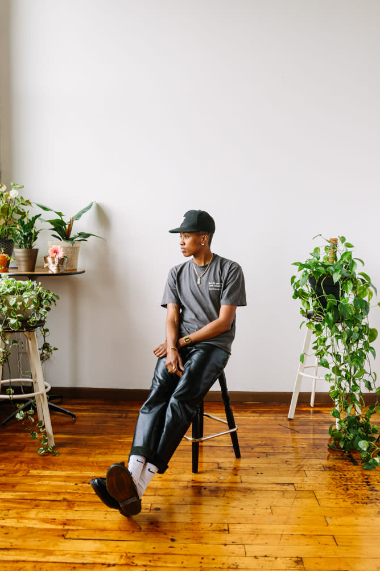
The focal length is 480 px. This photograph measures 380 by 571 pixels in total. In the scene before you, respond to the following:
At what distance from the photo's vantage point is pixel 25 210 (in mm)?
3503

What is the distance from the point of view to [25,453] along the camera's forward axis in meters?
2.72

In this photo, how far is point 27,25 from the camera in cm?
335

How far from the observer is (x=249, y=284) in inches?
138

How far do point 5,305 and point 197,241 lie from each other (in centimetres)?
110

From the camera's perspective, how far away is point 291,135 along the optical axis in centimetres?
339

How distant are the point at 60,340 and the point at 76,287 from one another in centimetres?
41

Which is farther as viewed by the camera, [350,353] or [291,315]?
[291,315]

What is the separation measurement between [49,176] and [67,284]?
0.79 m

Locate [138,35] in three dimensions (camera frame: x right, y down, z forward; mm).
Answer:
(-354, -1719, 3330)

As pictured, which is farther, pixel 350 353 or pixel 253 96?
pixel 253 96

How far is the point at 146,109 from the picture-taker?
11.1 feet

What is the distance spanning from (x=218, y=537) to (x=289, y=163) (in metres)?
2.44

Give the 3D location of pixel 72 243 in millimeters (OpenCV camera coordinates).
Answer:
(-785, -281, 3231)

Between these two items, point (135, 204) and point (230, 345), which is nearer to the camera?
point (230, 345)

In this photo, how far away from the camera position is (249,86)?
11.0 feet

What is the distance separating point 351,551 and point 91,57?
10.8ft

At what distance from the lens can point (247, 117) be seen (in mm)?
3380

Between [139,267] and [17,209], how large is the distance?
3.01 feet

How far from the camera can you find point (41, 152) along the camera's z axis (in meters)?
3.43

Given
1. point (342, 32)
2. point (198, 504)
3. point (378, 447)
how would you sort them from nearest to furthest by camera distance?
point (198, 504)
point (378, 447)
point (342, 32)

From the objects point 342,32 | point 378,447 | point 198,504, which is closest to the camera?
point 198,504

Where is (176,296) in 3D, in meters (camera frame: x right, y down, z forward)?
(-0.08, 0.06, 2.75)
